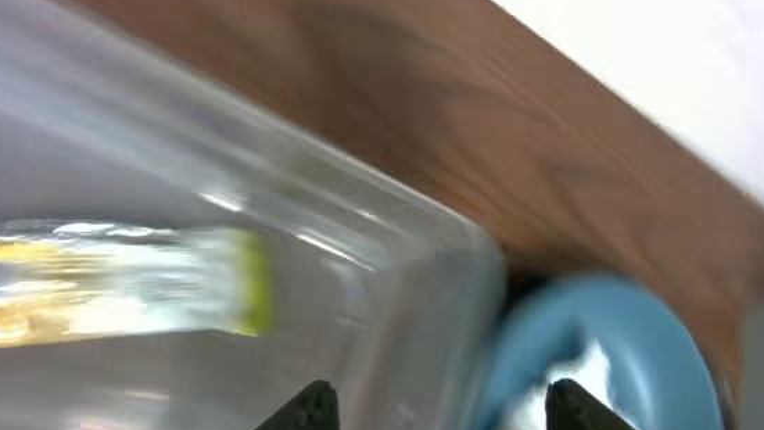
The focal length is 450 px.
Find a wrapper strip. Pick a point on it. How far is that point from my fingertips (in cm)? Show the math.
Where the fingertips would meet: pixel (434, 403), depth ≈ 9.5 cm
Wrapper strip: pixel (131, 276), depth ≈ 19.9 cm
Forward = object depth - fingertip depth = 19.9 - 9.5 = 10.4 cm
Right of the fingertips ≈ -13.6 cm
Down from the fingertips ≈ -1.9 cm
Total distance = sqrt(forward^2 + right^2 + down^2) = sqrt(10.4^2 + (-13.6)^2 + (-1.9)^2) = 17.2 cm
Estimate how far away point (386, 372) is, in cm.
25.0
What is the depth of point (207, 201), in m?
0.22
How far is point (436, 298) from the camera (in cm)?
27.1
